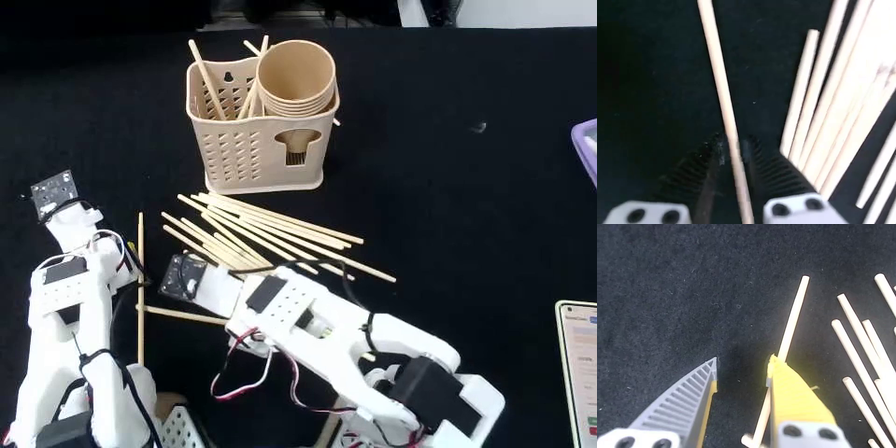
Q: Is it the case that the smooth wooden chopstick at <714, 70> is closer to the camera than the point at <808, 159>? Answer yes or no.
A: yes
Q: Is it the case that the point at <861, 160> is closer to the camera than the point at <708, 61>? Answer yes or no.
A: no
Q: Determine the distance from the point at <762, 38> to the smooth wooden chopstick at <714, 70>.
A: 2.8 cm
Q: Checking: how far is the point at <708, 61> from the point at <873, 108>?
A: 9.2 cm
